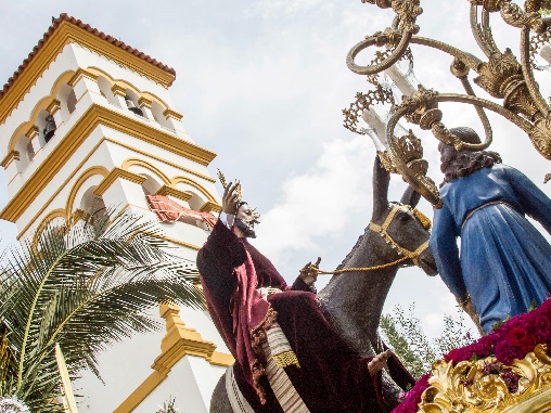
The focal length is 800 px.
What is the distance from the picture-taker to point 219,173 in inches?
274

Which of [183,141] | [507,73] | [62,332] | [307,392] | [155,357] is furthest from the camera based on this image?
[183,141]

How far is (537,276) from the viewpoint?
4.16m

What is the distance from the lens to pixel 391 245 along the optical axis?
19.9 ft

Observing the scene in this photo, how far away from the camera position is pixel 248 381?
603 centimetres

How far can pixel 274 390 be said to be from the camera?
5827 mm

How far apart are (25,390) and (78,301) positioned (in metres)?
1.24

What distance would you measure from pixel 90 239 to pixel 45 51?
40.0 feet

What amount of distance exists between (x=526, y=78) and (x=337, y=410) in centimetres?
304

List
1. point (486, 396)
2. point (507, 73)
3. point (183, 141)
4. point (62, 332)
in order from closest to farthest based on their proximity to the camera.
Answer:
point (486, 396) < point (507, 73) < point (62, 332) < point (183, 141)

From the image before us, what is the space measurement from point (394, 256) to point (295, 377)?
1.18 m

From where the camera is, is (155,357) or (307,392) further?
(155,357)

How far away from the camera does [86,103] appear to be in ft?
56.3

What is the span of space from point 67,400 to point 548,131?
316 cm

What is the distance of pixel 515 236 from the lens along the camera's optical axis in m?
4.30

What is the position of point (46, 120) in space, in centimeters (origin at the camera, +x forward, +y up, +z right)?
(1930, 207, -550)

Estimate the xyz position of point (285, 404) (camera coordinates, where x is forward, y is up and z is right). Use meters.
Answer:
(5.73, -1.41, 0.08)

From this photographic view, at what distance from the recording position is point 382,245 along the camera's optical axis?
6.14 metres

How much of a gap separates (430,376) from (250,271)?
9.87 feet

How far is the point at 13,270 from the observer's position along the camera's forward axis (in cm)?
811

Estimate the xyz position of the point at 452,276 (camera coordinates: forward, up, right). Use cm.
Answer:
(487, -43, 109)

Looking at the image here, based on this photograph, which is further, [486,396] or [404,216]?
[404,216]

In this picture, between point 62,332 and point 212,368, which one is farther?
point 212,368
